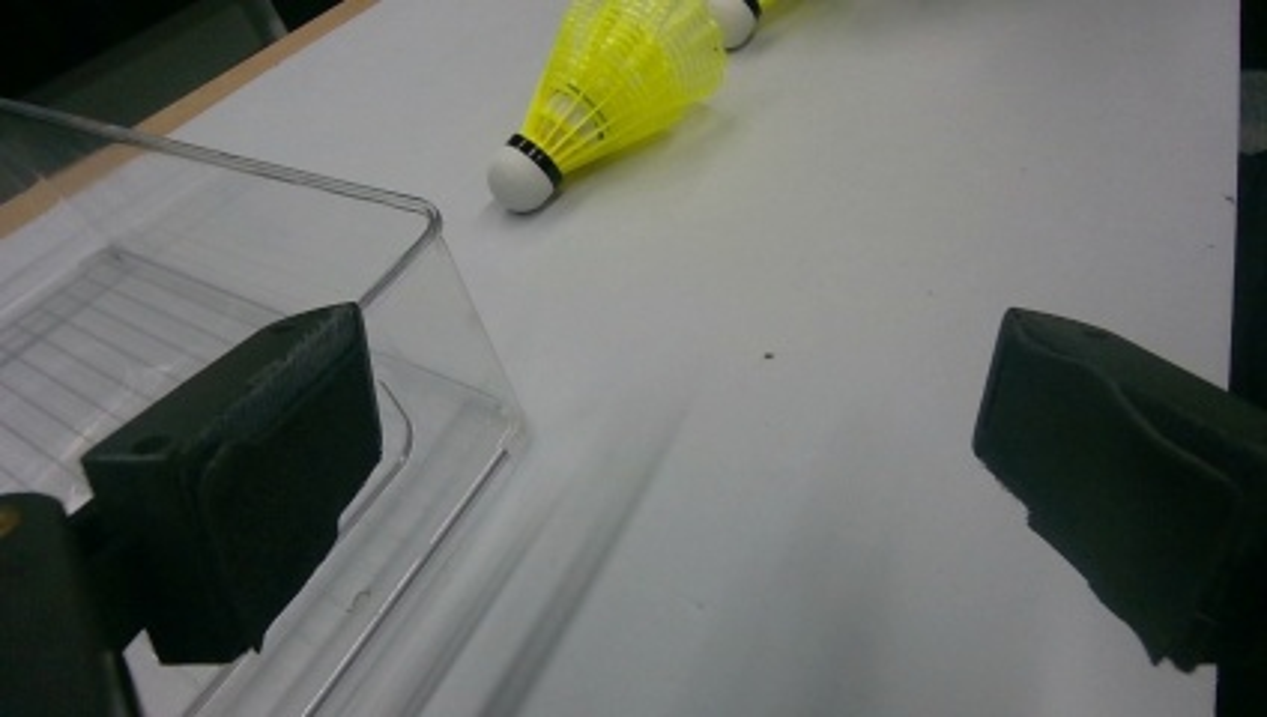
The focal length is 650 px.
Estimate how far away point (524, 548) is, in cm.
16.7
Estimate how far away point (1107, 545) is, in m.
0.067
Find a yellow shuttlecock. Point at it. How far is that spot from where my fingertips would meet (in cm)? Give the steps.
Where the fingertips would meet: pixel (692, 395), depth ≈ 11.2 cm
Yellow shuttlecock: pixel (634, 67), depth ≈ 25.6 cm
Forward = object depth - fingertip depth = 25.6 - 11.2 = 14.4 cm
Right of the fingertips ≈ -0.9 cm
Down from the fingertips ≈ -12.2 cm
Total distance = sqrt(forward^2 + right^2 + down^2) = sqrt(14.4^2 + (-0.9)^2 + (-12.2)^2) = 18.9 cm
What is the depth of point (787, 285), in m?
0.216
